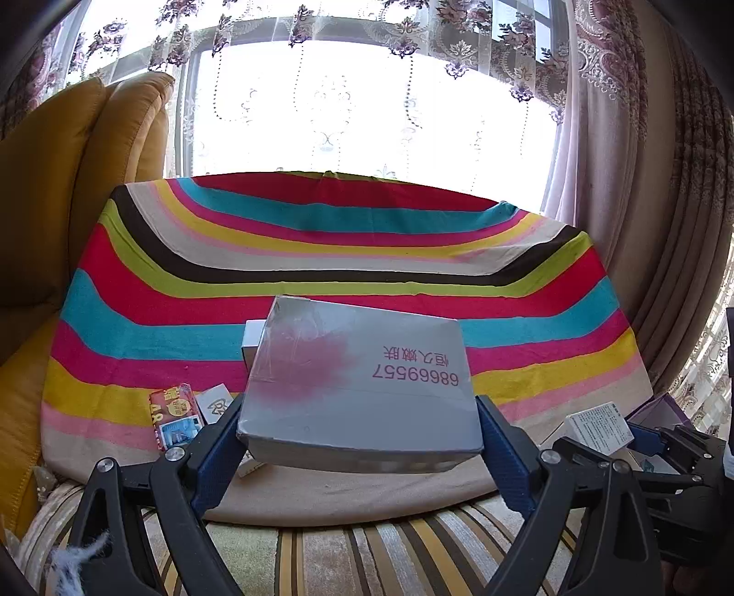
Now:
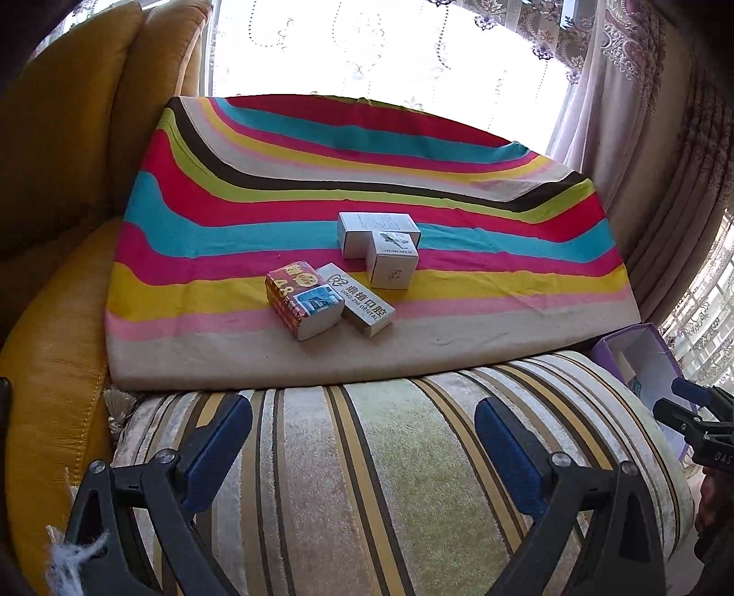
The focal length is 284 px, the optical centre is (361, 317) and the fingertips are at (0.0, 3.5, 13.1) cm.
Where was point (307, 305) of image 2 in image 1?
[167, 438]
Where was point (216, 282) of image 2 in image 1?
[127, 389]
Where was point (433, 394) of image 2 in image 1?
[286, 555]
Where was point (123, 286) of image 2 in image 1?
[55, 380]
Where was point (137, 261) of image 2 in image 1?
[70, 358]
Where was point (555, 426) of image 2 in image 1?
out of view
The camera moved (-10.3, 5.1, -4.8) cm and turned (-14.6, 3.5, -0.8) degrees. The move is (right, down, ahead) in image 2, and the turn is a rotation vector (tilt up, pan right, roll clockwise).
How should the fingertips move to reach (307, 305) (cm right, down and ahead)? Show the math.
Match in image 1: (167, 438)
Lens distortion: too large to triangulate
Depth by eye ≈ 20.3 cm
Right of the camera = (x - centre x) * depth / focal length = (307 - 361) * 20.3 / 284 = -3.9 cm
Down from the camera = (y - centre y) * depth / focal length = (305 - 317) * 20.3 / 284 = -0.9 cm
From the fingertips = (right, down, depth) - fingertips = (-3.9, -0.9, 20.3) - (0.0, 3.5, 13.1) = (-3.9, -4.4, 7.2) cm
Would closing now pinch that exact spot? no
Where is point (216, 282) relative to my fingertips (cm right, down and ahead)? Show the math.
Match in image 1: (127, 389)
Lens distortion: too large to triangulate
Depth by eye ≈ 24.5 cm
Right of the camera ≈ -13.9 cm
Down from the camera ≈ -3.4 cm
From the fingertips = (right, down, depth) - fingertips = (-13.9, -3.4, 24.5) - (0.0, 3.5, 13.1) = (-13.9, -6.9, 11.4) cm
Would closing now pinch that exact spot? no
